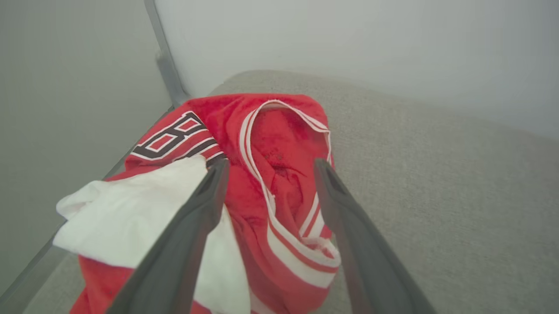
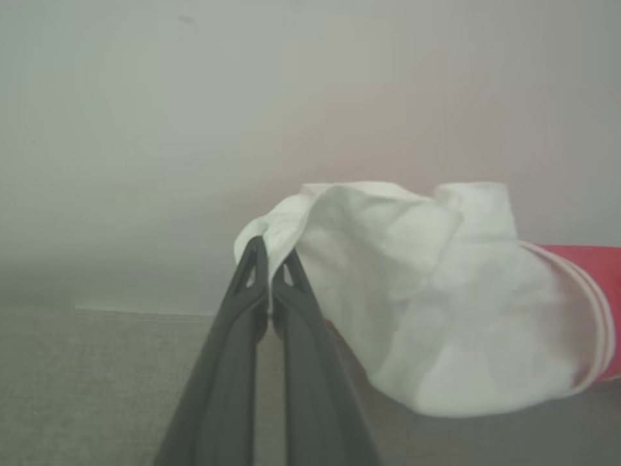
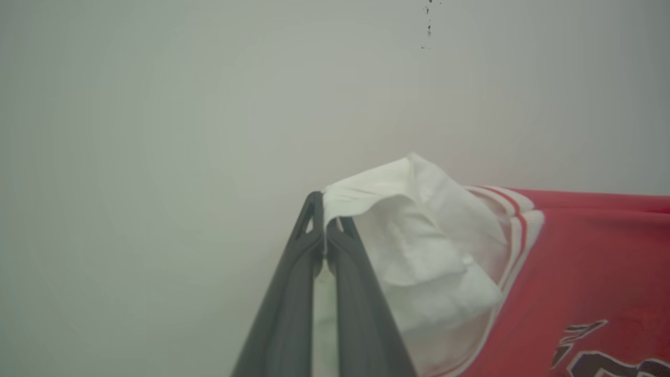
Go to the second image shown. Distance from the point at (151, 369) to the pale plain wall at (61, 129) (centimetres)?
20.6 cm
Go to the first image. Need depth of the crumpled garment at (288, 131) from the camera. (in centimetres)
20.0 cm
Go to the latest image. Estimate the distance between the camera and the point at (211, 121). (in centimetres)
27.8 cm
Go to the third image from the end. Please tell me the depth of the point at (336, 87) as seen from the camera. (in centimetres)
32.5 cm
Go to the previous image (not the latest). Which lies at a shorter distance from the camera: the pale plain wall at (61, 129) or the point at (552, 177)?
the pale plain wall at (61, 129)
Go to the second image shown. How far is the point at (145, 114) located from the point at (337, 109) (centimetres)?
15.8 cm
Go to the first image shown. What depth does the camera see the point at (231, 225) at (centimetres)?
14.3 cm
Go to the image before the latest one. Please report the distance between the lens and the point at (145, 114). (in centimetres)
24.4 cm
